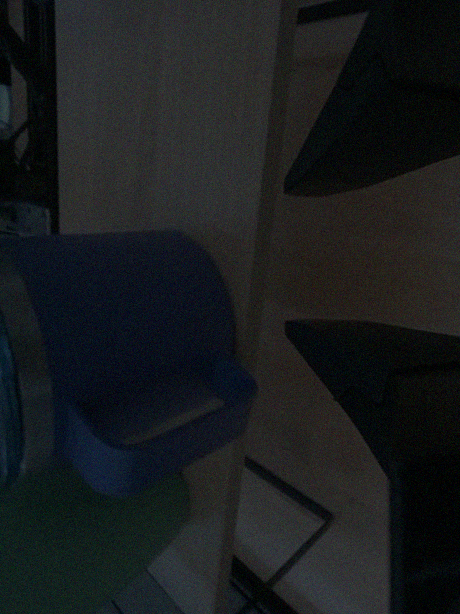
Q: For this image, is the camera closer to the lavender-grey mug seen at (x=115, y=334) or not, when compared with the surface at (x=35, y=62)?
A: yes
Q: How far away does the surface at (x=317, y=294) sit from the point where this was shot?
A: 33.8 cm
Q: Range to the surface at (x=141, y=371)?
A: 16.3 cm
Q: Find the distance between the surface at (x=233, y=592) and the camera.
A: 44.1 cm
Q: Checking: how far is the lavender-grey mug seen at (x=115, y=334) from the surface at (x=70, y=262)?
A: 3.4 cm
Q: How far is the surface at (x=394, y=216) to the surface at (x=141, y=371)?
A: 21.1 cm
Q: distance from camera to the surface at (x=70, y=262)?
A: 16.1 cm
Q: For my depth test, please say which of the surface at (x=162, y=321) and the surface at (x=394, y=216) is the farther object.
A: the surface at (x=394, y=216)
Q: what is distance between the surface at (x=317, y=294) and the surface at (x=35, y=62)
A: 49.3 cm
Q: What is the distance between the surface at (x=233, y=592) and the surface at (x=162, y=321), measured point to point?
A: 39.9 cm
